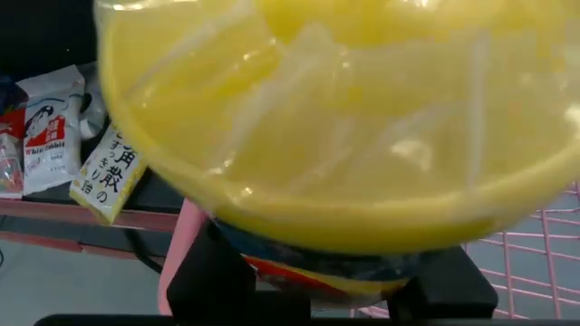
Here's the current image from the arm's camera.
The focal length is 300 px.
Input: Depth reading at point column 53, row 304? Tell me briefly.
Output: I'd say 104.7 centimeters.
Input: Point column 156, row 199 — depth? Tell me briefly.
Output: Somewhere near 42.1 centimeters.
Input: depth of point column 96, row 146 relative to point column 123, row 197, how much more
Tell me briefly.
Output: It's 8.8 centimeters deeper.
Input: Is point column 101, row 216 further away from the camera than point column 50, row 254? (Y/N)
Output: N
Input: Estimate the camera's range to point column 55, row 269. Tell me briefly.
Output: 109.1 centimeters from the camera.
